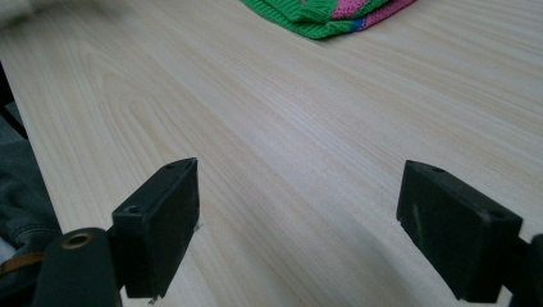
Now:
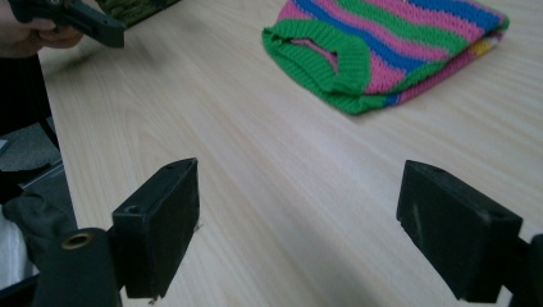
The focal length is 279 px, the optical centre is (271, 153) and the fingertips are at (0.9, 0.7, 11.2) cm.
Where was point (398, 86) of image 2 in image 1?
[364, 8]
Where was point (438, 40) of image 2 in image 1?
out of view
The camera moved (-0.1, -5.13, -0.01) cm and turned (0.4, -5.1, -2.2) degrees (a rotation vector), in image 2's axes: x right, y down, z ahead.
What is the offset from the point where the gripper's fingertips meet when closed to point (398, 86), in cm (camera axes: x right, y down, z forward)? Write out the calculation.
In image 1: (364, 8)
Lens distortion: small
Corrected for the turn = (364, 8) rotated by (-0.4, 5.1, 2.2) degrees = (398, 10)
Shift in y = 10 − 86 = -76 px
Pixels from centre = 10 − 153 = -143 px
Depth = (focal length × move down − pixels from centre × move ahead) ÷ shift = (279 × (-5.13) − (-143) × (-0.01)) ÷ (-76) = (-1431.27 − 1.43) ÷ (-76) = -1432.7 ÷ (-76) = 18.9 cm
Right of the camera = (x − centre x) × depth ÷ focal length = (398 − 271) × 18.9 ÷ 279 = 8.6 cm
Down from the camera = (y − centre y) × depth ÷ focal length = (86 − 153) × 18.9 ÷ 279 = -4.5 cm
Offset = (right, down, depth) − fingertips = (8.6, -4.5, 18.9) − (0.9, 0.7, 11.2) = (7.7, -5.2, 7.7) cm
If I closed now, would that point be between the fingertips? no
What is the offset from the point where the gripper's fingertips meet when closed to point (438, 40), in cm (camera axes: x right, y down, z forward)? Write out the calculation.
In image 1: out of view, so can't triangulate
Depth by eye ≈ 19.1 cm
Right of the camera ≈ 11.6 cm
Down from the camera ≈ -7.8 cm
Offset = (right, down, depth) − fingertips = (11.6, -7.8, 19.1) − (0.9, 0.7, 11.2) = (10.7, -8.5, 7.9) cm
If I closed now, would that point be between the fingertips? no
